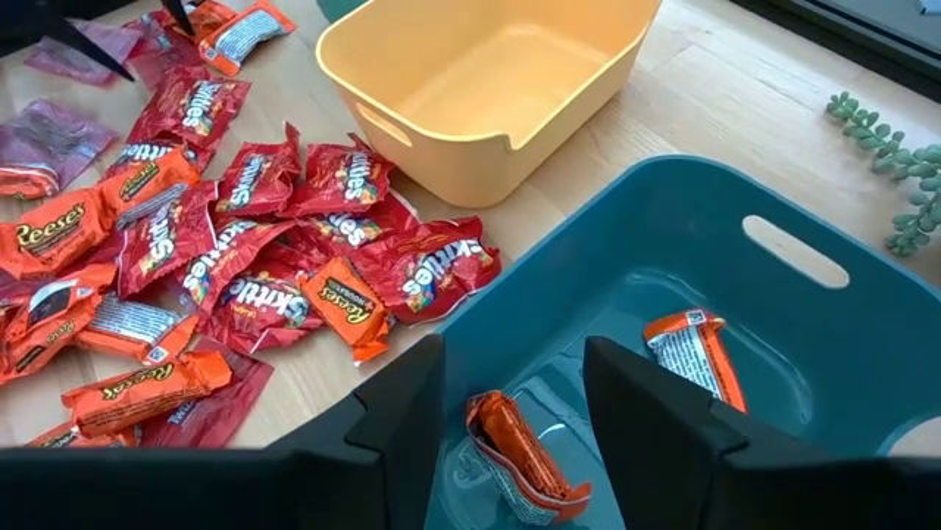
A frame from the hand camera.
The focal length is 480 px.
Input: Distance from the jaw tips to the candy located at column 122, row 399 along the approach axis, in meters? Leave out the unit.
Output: 0.101
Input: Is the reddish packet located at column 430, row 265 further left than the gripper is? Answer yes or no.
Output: yes
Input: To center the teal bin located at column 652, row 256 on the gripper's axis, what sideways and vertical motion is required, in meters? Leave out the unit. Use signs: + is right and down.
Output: (0.087, 0.031)
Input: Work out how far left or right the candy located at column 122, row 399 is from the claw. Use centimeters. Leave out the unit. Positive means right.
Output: -18.5
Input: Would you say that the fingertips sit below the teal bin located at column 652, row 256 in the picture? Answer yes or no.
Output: yes
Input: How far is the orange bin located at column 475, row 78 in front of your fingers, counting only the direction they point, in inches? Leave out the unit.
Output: 12.0
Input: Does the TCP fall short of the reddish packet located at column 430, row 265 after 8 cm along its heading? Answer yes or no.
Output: yes
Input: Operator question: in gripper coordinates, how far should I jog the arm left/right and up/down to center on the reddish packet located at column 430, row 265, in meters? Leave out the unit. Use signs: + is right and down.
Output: (-0.035, 0.038)
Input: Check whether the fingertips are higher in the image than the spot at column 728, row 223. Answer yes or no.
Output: no
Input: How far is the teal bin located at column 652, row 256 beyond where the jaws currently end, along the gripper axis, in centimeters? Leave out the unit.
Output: 15.1
